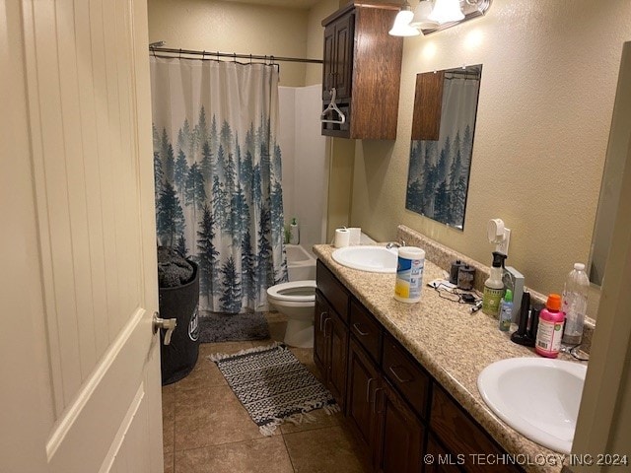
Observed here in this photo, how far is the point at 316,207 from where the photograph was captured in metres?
4.04

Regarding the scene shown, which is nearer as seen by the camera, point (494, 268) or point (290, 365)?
point (494, 268)

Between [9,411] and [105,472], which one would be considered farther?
[105,472]

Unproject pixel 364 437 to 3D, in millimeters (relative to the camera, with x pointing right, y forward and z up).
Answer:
(209, 2043, -860)

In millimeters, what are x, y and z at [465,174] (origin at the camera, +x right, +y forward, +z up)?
(680, 2154, 279)

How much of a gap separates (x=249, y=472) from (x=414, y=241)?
139cm

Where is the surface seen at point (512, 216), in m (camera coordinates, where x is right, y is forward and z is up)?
(0.77, 1.87, 0.08)

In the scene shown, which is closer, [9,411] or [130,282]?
[9,411]

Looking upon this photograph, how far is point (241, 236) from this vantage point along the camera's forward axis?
3588 millimetres

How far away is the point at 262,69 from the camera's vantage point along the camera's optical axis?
3.38 meters

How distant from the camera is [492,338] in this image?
1576 mm

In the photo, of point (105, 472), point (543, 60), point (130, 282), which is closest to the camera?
point (105, 472)

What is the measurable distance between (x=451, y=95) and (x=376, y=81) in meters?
0.57

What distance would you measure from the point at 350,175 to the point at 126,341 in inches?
104

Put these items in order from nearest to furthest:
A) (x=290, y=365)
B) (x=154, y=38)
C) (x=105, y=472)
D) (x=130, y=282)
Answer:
1. (x=105, y=472)
2. (x=130, y=282)
3. (x=290, y=365)
4. (x=154, y=38)

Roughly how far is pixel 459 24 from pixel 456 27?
3cm

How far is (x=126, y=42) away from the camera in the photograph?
1040 millimetres

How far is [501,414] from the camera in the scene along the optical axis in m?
1.14

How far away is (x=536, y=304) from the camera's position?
1683mm

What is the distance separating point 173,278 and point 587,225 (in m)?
2.12

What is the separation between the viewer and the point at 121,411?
1.04 m

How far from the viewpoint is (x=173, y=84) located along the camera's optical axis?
325cm

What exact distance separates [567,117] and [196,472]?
206 centimetres
